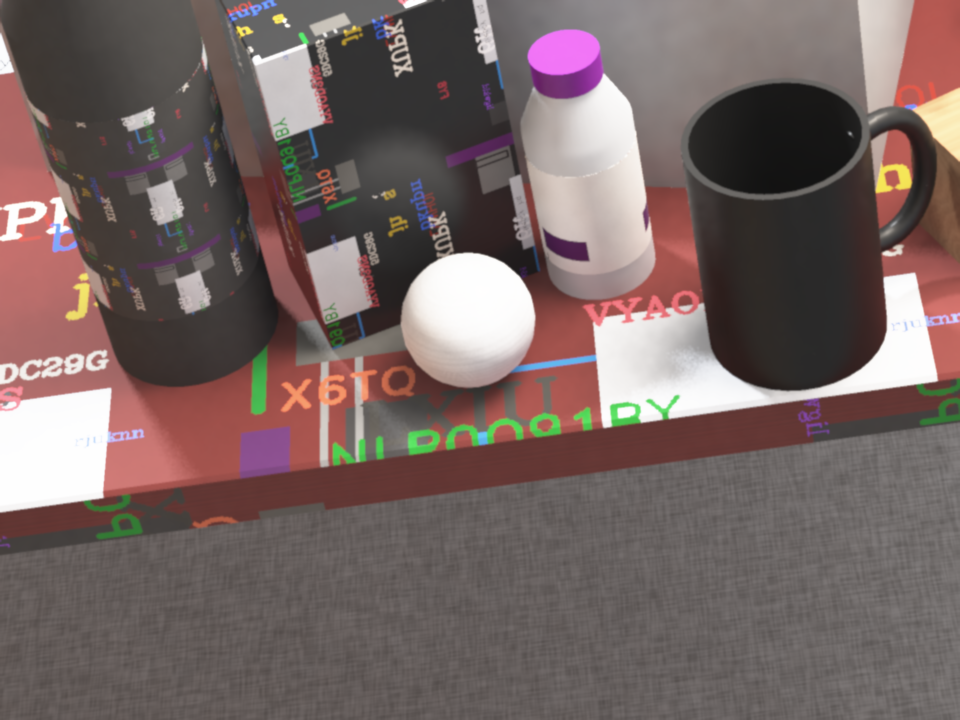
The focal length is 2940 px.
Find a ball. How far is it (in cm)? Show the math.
Pixel: (468, 320)
Edges: (452, 256), (484, 384)
Span in pixels = √((484 - 452)² + (384 - 256)²) = 132 px
True span ≈ 5.5 cm
Depth = focal length × true span / span in pixels = 2940 × 5.5 / 132 = 122.5 cm
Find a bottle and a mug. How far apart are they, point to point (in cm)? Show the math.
Bottle: pixel (585, 171), depth ≈ 123.6 cm
Mug: pixel (802, 245), depth ≈ 117.0 cm
Difference in the image plane ≈ 9.1 cm
Depth difference = 123.6 - 117.0 = 6.6 cm
Total distance = √(difference in the image plane² + depth difference²) = √(9.1² + 6.6²) = 11.2 cm
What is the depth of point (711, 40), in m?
1.268
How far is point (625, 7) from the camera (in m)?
1.266
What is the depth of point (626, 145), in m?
1.241
